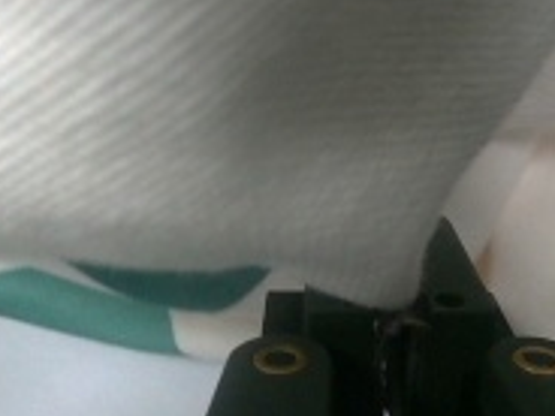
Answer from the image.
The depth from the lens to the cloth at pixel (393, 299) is 0.085 meters.
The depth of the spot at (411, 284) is 0.085 meters.
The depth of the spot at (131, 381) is 0.173 meters.
